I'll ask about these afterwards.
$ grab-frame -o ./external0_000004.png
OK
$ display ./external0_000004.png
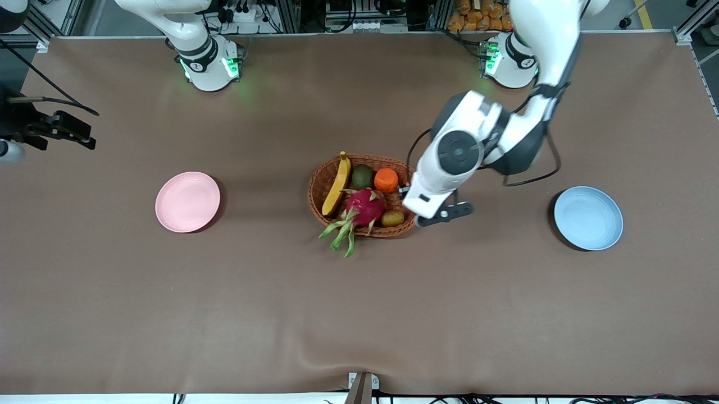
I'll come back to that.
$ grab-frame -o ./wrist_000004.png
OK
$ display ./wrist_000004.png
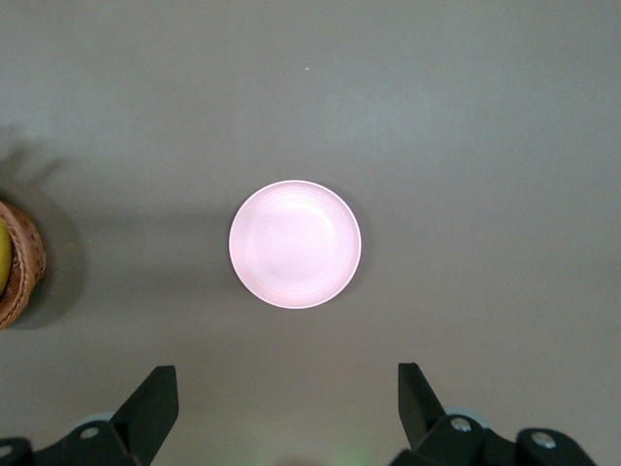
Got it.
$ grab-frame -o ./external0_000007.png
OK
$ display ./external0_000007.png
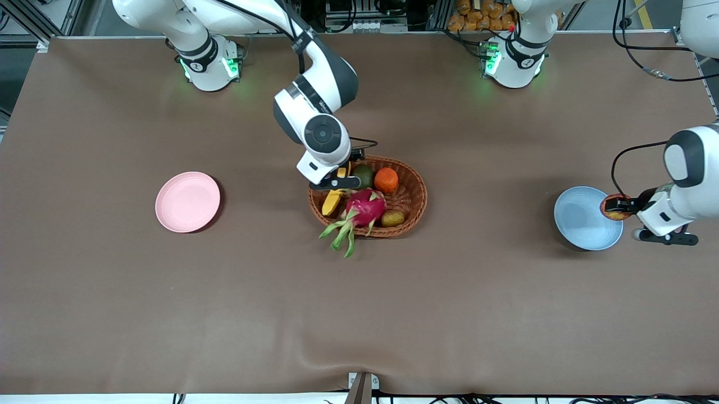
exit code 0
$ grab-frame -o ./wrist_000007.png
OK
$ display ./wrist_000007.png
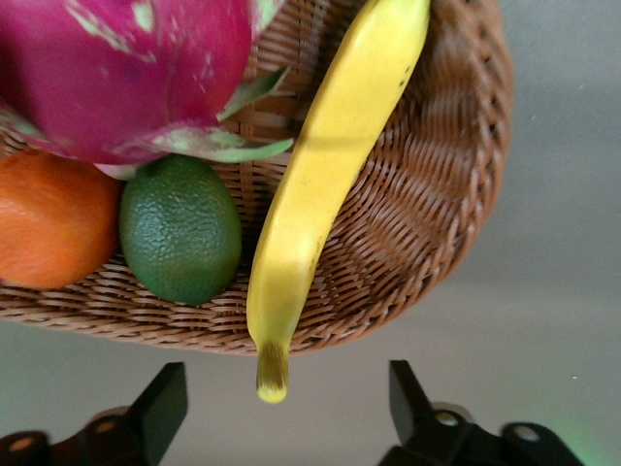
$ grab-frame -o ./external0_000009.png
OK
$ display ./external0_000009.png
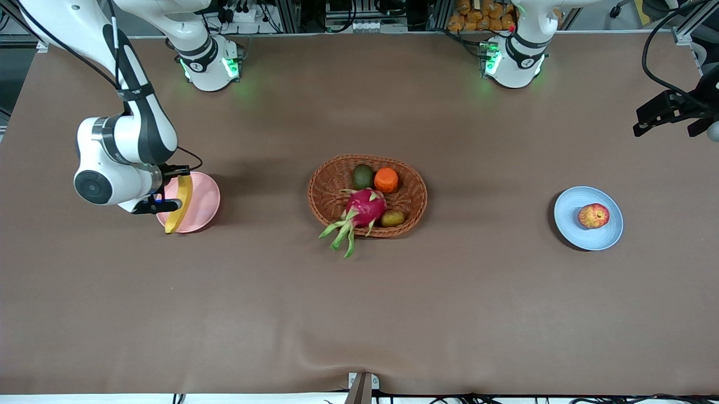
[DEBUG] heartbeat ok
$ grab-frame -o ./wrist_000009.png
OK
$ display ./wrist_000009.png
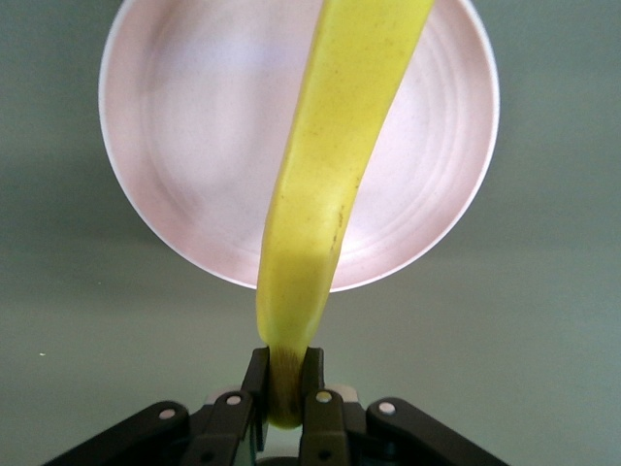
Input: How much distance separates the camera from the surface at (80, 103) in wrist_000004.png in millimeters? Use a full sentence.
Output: From the lens, the surface at (80, 103) in wrist_000004.png is about 548 mm away.
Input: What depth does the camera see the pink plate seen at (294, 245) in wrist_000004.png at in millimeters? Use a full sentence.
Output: The distance from the camera to the pink plate seen at (294, 245) in wrist_000004.png is 577 mm.
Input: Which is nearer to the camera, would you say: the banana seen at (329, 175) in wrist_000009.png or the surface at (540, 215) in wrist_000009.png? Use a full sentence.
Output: Of the two, the banana seen at (329, 175) in wrist_000009.png and the surface at (540, 215) in wrist_000009.png, the one nearest the camera is the banana seen at (329, 175) in wrist_000009.png.
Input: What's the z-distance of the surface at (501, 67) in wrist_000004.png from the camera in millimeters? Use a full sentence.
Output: The distance between the camera and the surface at (501, 67) in wrist_000004.png comes out to 532 mm.
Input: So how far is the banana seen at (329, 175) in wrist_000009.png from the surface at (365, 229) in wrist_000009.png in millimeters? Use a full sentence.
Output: The banana seen at (329, 175) in wrist_000009.png and the surface at (365, 229) in wrist_000009.png are 118 mm apart.
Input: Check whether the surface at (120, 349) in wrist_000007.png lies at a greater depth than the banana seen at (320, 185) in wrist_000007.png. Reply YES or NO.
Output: YES
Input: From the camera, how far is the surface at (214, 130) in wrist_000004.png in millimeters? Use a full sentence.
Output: Along the camera's viewing axis, the surface at (214, 130) in wrist_000004.png is 553 mm out.
